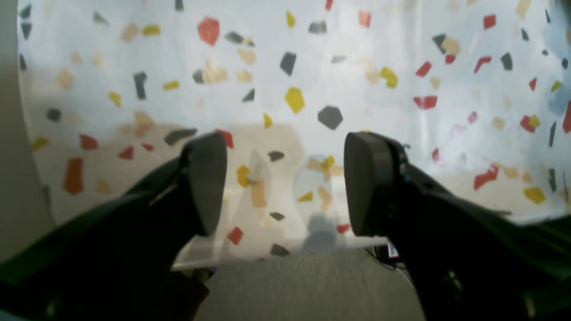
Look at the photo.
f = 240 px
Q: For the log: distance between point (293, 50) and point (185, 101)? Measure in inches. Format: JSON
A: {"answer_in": 2.7}
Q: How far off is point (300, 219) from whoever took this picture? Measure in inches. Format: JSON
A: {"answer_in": 5.7}
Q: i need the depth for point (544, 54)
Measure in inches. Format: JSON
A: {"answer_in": 5.6}
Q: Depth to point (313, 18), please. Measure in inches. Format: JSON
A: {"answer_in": 5.4}
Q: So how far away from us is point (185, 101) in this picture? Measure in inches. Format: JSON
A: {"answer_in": 5.6}
